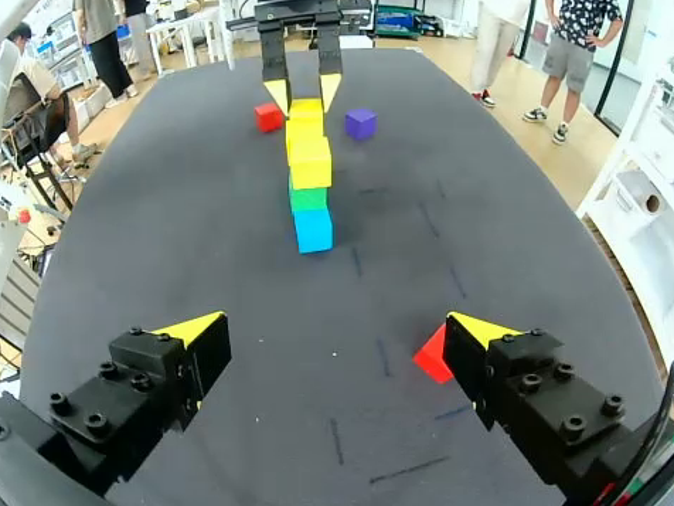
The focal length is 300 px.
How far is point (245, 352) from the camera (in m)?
0.20
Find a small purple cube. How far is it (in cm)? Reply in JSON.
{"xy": [358, 119], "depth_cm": 37.6}
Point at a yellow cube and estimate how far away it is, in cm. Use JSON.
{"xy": [312, 158], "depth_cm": 21.7}
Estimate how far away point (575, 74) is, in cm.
140.2
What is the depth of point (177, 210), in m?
0.30
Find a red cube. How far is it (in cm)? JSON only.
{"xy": [271, 119], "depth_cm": 39.7}
